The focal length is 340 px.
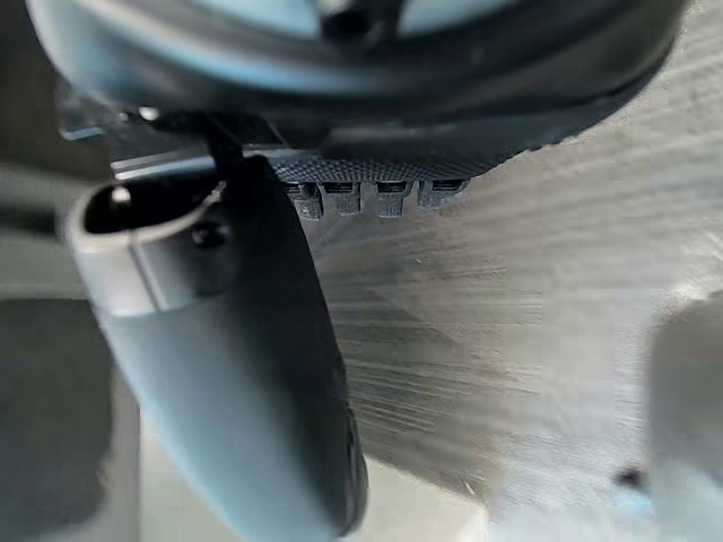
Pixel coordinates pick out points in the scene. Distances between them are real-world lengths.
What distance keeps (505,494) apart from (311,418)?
77.3 cm

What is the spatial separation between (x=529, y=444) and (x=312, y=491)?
2.315ft

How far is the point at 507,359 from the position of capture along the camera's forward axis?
0.67m

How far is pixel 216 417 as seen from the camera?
5.3 cm

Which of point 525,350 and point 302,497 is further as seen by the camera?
point 525,350

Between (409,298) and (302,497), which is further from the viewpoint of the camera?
(409,298)

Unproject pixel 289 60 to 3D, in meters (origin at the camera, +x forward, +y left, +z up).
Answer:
(0.044, 0.010, 0.028)

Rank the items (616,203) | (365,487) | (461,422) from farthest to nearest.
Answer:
(461,422)
(616,203)
(365,487)

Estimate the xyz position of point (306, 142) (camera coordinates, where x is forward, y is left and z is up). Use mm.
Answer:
(63, 11, 25)

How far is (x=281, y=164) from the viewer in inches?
2.77

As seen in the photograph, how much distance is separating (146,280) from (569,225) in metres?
0.68

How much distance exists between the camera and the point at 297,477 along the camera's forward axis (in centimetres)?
6.3

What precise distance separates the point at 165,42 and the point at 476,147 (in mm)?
53

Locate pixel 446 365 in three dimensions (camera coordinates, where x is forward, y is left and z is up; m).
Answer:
(0.755, -0.175, -0.198)

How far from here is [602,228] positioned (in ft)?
1.87

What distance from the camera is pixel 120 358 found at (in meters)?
0.05

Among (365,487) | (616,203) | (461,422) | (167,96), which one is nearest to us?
(167,96)

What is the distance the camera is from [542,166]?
63.0cm

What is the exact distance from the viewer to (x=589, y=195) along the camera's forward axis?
0.58 metres

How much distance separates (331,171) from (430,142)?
2.3 cm

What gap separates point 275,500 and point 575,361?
65.9cm

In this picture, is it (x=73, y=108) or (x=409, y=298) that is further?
(x=409, y=298)

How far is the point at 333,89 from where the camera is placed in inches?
1.89
